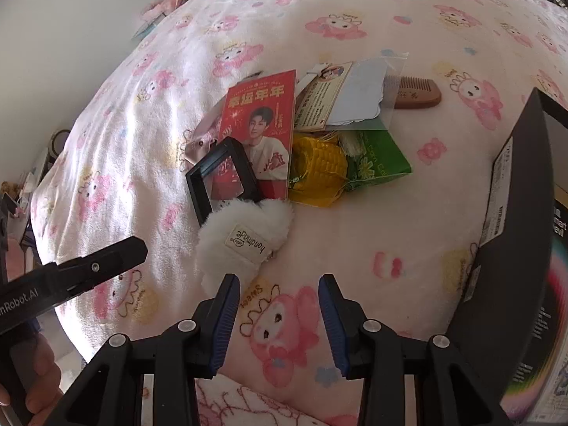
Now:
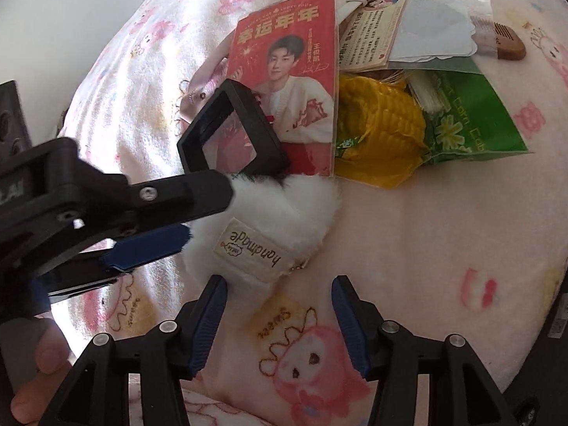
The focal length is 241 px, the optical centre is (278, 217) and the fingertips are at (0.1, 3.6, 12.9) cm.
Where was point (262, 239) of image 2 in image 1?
[255, 235]
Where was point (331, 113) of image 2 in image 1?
[287, 162]
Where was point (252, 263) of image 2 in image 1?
[249, 251]
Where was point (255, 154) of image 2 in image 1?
[242, 187]
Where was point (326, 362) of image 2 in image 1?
[286, 319]
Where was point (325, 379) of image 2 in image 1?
[286, 332]
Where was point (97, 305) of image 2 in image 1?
[108, 297]
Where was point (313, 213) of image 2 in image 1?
[279, 221]
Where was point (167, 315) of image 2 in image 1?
[171, 300]
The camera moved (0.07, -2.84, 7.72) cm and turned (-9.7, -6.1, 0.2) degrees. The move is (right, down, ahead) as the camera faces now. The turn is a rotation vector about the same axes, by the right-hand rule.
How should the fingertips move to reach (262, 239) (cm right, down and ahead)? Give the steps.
Same point in image 1: (255, 235)
Lens distortion: small
Without the rotation = (255, 235) rotated by (9.7, 6.1, -0.2) degrees = (281, 194)
Shift in y = 194 - 239 = -45 px
Pixels from centre = 194 - 217 = -23 px
Depth = (focal length · move down - pixels from centre · move ahead) / shift = (241 · (-2.84) - (-23) · 7.72) / (-45) = (-684.44 - (-177.56)) / (-45) = -506.88 / (-45) = 11.3 cm
Right of the camera = (x - centre x) · depth / focal length = (262 - 278) · 11.3 / 241 = -0.8 cm
Down from the camera = (y - centre y) · depth / focal length = (239 - 217) · 11.3 / 241 = 1.0 cm
Offset = (right, down, depth) - fingertips = (-0.8, 1.0, 11.3) - (0.1, 3.6, 12.9) = (-0.9, -2.6, -1.6) cm
Between the fingers? no
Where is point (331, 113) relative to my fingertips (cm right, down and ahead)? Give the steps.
Same point in image 1: (287, 162)
Lens distortion: too large to triangulate
Depth ≈ 11.6 cm
Right of the camera ≈ 2.8 cm
Down from the camera ≈ -5.5 cm
Offset = (right, down, depth) - fingertips = (2.8, -5.5, 11.6) - (0.1, 3.6, 12.9) = (2.7, -9.1, -1.3) cm
Between the fingers? no
